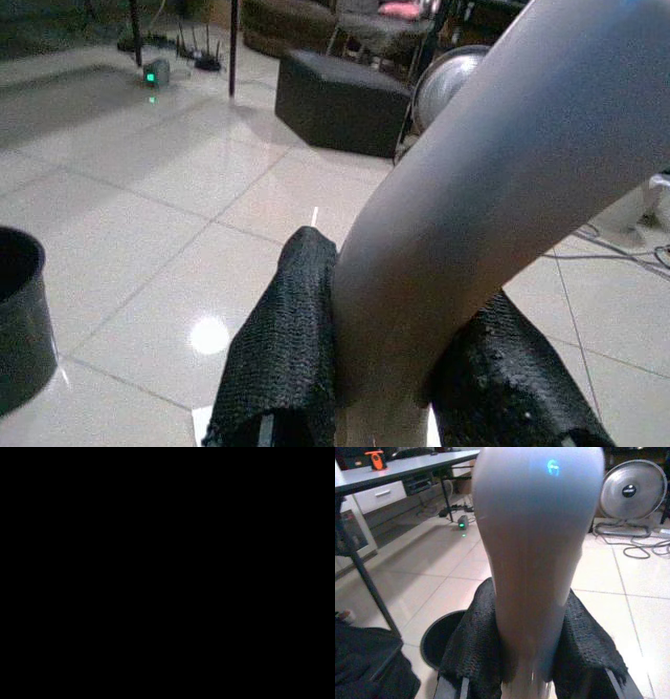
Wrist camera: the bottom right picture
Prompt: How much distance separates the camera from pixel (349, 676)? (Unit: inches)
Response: 23.2

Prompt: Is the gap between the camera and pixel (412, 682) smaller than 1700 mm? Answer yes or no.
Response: yes

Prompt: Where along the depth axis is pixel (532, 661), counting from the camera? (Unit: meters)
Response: 0.062

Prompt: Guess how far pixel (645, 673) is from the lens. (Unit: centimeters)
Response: 75.5

